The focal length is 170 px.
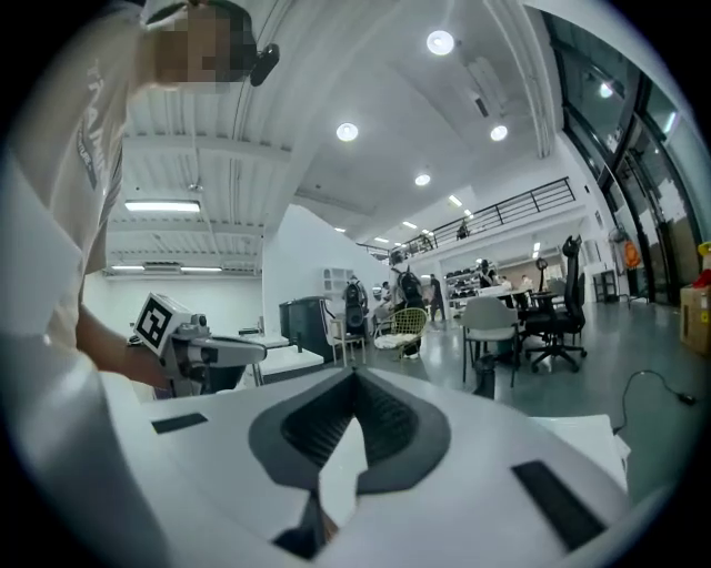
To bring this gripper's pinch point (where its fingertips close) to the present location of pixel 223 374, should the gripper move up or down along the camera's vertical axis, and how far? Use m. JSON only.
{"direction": "down", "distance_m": 0.093}

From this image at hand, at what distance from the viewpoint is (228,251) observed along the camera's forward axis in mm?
3630

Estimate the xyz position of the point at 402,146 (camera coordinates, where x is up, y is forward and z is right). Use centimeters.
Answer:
(413.7, 408.8, 130.9)

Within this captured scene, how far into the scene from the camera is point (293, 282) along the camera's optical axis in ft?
10.762

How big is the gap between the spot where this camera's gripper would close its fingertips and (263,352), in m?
0.173

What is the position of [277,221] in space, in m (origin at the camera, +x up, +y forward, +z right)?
(1.043, 2.478, -1.330)

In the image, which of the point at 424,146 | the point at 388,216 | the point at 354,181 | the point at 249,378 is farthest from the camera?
the point at 388,216

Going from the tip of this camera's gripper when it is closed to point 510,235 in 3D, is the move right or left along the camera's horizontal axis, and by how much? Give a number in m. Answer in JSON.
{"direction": "right", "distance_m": 4.600}

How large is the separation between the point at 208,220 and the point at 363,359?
3.269 metres

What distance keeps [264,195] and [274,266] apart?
1155mm

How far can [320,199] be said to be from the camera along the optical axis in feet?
19.902

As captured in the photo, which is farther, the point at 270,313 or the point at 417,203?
the point at 417,203

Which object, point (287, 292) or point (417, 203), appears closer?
point (287, 292)

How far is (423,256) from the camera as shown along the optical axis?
19.948ft

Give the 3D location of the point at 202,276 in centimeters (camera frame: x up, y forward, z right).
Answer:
(23.5, 368.7, -436.2)

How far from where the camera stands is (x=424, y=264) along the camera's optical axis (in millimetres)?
6168

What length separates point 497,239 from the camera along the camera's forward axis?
13.883 ft

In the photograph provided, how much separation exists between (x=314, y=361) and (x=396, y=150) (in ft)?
18.885

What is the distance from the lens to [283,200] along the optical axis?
78.73 inches

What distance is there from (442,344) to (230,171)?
4.094 m

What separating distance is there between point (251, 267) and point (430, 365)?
5094mm

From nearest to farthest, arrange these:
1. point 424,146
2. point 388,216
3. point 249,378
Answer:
1. point 249,378
2. point 424,146
3. point 388,216

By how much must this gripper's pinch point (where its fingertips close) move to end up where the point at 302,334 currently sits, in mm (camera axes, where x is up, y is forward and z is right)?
(-675, 2238, -818)

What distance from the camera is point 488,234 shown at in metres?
4.364

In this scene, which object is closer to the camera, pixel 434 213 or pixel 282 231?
pixel 282 231

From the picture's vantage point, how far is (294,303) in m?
2.507

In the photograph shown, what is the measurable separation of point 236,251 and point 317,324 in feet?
10.490
